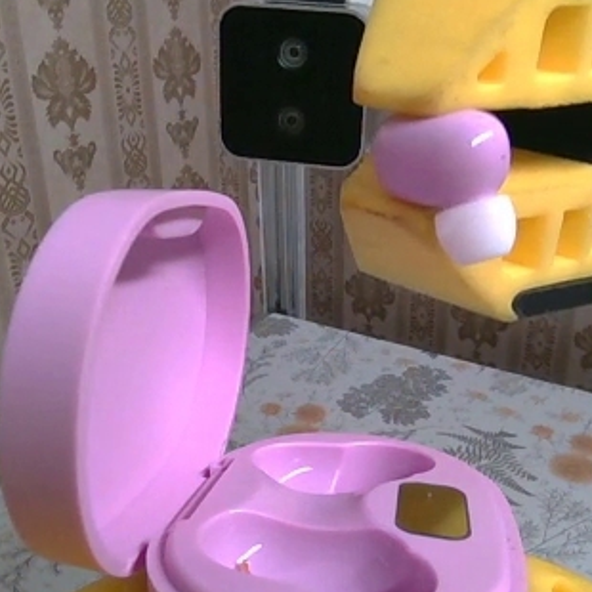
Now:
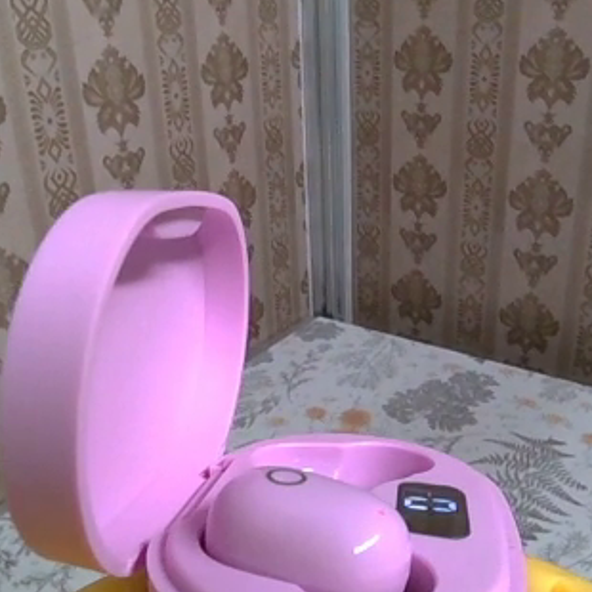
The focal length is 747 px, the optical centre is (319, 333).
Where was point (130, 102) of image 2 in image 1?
[81, 95]
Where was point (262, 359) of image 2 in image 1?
hidden
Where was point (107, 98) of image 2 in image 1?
[57, 91]
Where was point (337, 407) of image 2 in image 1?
[292, 403]
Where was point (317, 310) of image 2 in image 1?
[271, 306]
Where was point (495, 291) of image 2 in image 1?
hidden
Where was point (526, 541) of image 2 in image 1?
hidden
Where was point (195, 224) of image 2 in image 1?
on the gripper
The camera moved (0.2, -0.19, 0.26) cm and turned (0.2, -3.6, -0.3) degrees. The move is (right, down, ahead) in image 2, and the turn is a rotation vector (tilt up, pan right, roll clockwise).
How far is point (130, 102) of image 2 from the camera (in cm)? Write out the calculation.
Same point in image 1: (81, 95)
Lens distortion: small
With the camera's turn undone = (81, 95) rotated by (-0.2, 3.6, 0.3) degrees = (133, 101)
Parallax in x = 133 - 130 = 3 px, too small to triangulate
Depth by eye ≈ 65.0 cm
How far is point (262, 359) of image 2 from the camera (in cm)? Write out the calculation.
Same point in image 1: hidden, so can't triangulate
Depth by eye ≈ 81.4 cm
